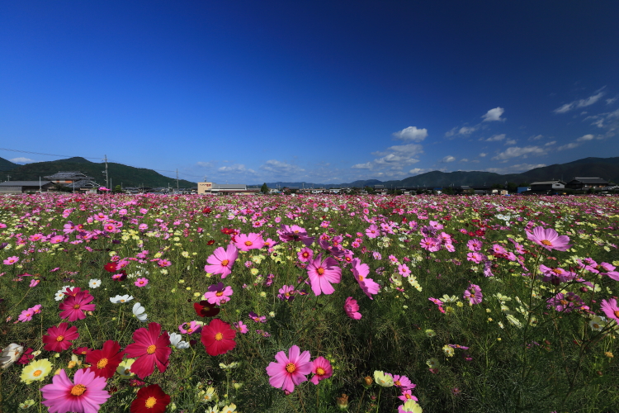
Q1. longest dimension the pink cosmos flower seen at 549,239
Roughly is fine. Tell me briefly.
A1. Judging from the image, the pink cosmos flower seen at 549,239 is about 9 centimetres long.

Q2. Can you estimate how wide the red cosmos flower seen at 149,350 actually is? Roughly is fine. Tell me briefly.
A2. The physical width of the red cosmos flower seen at 149,350 comes out to 8 centimetres.

Q3. For a two-finger grasp, how wide is the magenta cosmos flower seen at 290,369? Roughly is fine. Tell me briefly.
A3. The magenta cosmos flower seen at 290,369 has a width of 7 centimetres.

